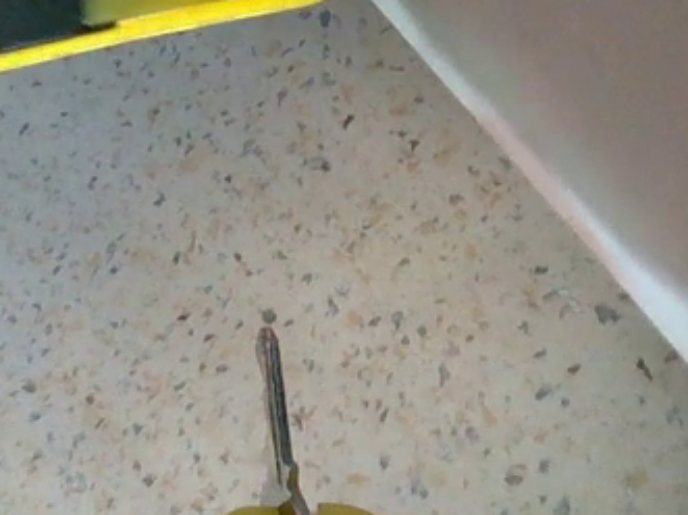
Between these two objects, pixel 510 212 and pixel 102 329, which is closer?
pixel 510 212

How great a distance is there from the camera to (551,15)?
94 millimetres

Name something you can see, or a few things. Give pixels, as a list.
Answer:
- key [279,410]

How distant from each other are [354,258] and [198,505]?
6.4cm

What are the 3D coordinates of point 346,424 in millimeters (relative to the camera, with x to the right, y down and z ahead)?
(0, 34, 169)

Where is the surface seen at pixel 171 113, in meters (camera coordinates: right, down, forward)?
(-0.045, -0.038, 0.211)

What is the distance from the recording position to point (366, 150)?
0.604ft

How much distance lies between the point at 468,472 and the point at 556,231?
50 millimetres

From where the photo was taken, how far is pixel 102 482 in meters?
0.188

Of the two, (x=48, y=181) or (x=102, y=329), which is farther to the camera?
(x=48, y=181)

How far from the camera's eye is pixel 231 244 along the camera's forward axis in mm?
192

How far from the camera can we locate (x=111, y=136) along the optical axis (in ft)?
0.713

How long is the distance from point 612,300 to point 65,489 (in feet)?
0.432

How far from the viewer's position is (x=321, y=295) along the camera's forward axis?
0.179m

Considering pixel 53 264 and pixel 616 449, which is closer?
pixel 616 449

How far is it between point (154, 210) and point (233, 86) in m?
0.037

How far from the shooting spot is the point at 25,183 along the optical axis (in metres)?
0.226

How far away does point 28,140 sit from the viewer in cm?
23.0
